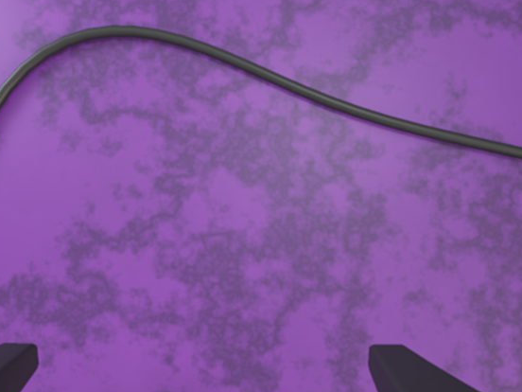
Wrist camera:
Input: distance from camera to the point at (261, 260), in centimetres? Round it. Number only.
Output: 25
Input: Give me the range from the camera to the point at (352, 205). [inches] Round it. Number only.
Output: 10
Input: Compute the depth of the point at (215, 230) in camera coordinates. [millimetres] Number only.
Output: 248
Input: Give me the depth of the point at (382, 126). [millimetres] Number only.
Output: 253
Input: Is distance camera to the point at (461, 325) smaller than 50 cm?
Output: yes
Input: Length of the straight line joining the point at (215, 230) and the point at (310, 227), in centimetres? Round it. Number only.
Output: 5
